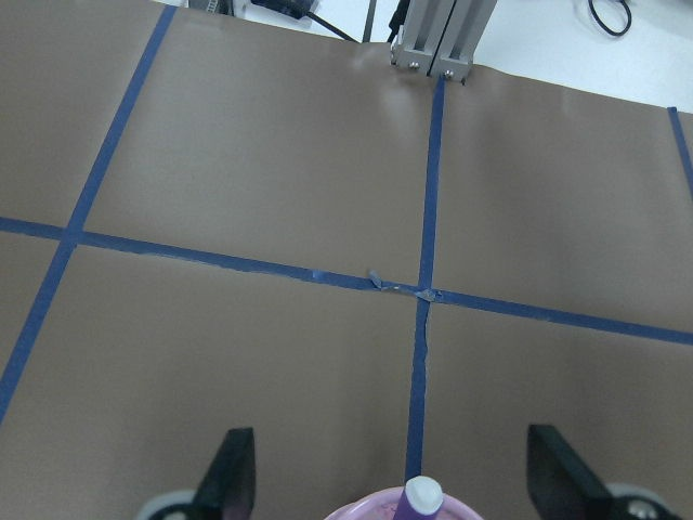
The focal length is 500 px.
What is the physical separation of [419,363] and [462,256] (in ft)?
0.303

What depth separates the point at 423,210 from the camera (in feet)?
1.289

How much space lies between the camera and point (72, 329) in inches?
12.33

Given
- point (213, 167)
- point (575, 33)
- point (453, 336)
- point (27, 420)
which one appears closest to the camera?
point (27, 420)

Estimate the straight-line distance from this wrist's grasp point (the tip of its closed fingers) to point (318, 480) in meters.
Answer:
0.157

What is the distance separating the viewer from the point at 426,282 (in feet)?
1.198

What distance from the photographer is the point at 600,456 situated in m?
0.328

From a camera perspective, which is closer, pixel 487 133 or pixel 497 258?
pixel 497 258

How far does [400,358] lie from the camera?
1.106ft

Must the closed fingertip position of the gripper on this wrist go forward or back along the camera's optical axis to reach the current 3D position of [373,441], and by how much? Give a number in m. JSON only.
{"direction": "forward", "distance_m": 0.151}

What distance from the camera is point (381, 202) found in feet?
1.281

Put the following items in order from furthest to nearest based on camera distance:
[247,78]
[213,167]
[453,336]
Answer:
[247,78] > [213,167] > [453,336]

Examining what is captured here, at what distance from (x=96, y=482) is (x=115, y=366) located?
0.065m

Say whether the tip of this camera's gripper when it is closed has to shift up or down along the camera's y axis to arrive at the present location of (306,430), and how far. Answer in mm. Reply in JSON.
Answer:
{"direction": "down", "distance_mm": 46}

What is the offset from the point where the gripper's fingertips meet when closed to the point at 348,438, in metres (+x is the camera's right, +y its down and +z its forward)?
(-0.013, 0.051, 0.149)

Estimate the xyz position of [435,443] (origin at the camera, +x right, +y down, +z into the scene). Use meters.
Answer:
(0.054, 0.114, 0.316)

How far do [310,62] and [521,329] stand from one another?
0.288 m

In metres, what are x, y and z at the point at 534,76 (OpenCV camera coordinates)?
(0.217, -0.218, 0.589)

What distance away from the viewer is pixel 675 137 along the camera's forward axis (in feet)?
1.551

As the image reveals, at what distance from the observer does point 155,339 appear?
1.044 feet

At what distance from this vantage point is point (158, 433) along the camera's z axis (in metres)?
0.295

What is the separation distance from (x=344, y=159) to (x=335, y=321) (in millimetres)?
137

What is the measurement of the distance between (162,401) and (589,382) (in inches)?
11.16

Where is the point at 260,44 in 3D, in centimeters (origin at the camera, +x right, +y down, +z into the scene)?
(-7.9, -19.2, 44.5)

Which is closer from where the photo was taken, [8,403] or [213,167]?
[8,403]

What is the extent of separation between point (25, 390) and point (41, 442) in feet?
0.108

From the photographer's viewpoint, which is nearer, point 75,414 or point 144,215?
point 75,414
